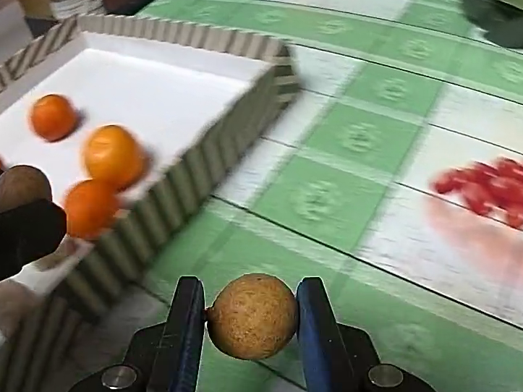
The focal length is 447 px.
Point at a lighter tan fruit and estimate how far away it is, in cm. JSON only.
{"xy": [253, 317], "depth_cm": 11.0}
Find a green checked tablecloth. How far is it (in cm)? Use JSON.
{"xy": [456, 317], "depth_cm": 15.7}
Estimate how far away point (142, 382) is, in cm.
7.8
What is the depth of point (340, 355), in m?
0.086
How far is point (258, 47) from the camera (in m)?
0.259
